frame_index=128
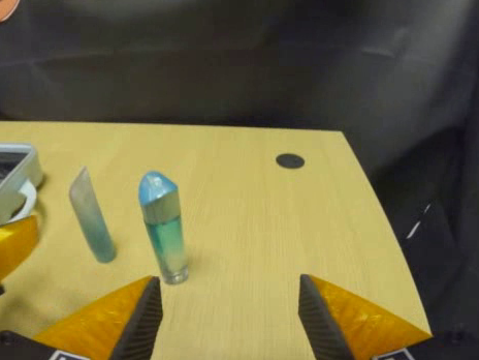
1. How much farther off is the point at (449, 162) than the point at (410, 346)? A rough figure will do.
About 67 centimeters.
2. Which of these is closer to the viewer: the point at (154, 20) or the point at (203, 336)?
The point at (203, 336).
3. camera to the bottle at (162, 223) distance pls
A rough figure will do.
About 30 centimeters.
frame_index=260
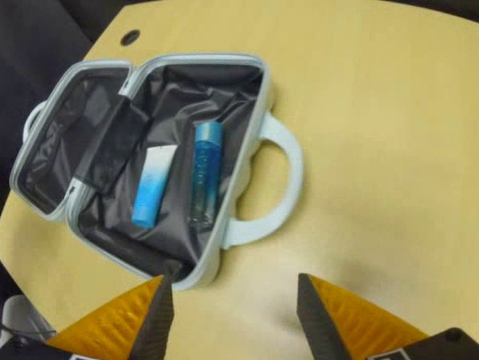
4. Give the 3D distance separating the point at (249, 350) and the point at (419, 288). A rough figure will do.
About 21 centimeters.
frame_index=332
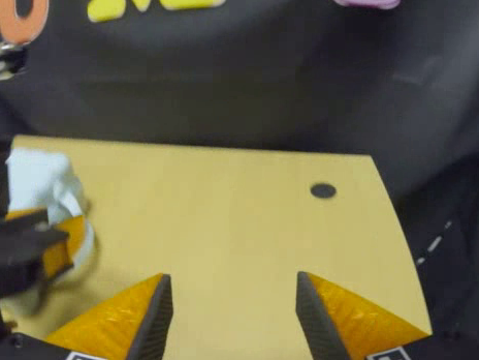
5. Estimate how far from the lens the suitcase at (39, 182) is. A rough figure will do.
About 46 centimeters.
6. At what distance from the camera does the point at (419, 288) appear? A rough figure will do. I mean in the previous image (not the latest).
About 31 centimeters.
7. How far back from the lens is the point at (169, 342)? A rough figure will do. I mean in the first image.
About 29 centimeters.
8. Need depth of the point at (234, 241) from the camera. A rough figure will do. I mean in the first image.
About 43 centimeters.
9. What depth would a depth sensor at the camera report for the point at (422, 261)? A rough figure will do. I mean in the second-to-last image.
About 32 centimeters.
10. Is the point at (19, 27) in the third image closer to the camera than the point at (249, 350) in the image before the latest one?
No.
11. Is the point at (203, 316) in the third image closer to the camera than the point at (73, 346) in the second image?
No.
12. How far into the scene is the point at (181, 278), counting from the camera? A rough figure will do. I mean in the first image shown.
About 36 centimeters.
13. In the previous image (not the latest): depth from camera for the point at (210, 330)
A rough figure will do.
About 37 centimeters.
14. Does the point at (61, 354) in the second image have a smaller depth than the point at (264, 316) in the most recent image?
Yes.
